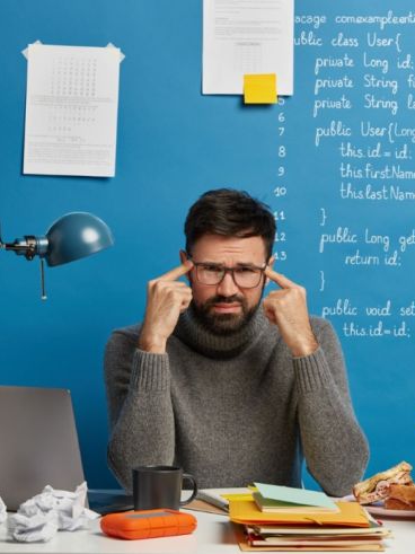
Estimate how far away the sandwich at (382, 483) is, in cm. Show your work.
Endpoints: (354, 499), (412, 468)
True span ≈ 12.0 cm
Span in the image = √((412 − 354)² + (499 − 468)²) = 66 px
Focal length ≈ 1020 px
Distance from the camera = focal length × true span / span in the image = 1020 × 12.0 / 66 = 185.5 cm
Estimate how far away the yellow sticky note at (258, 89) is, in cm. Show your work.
Endpoints: (242, 89), (277, 89)
True span ≈ 9.9 cm
Span in the image = 277 − 242 = 35 px
Distance from the camera = focal length × true span / span in the image = 1020 × 9.9 / 35 = 288.5 cm
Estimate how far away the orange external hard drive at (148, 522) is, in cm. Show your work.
Endpoints: (99, 527), (197, 522)
True span ≈ 15.4 cm
Span in the image = √((197 − 99)² + (527 − 522)²) = 98 px
Distance from the camera = focal length × true span / span in the image = 1020 × 15.4 / 98 = 160.3 cm
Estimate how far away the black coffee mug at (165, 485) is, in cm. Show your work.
Endpoints: (132, 488), (198, 487)
True span ≈ 11.2 cm
Span in the image = √((198 − 132)² + (488 − 487)²) = 66 px
Distance from the camera = focal length × true span / span in the image = 1020 × 11.2 / 66 = 173.1 cm
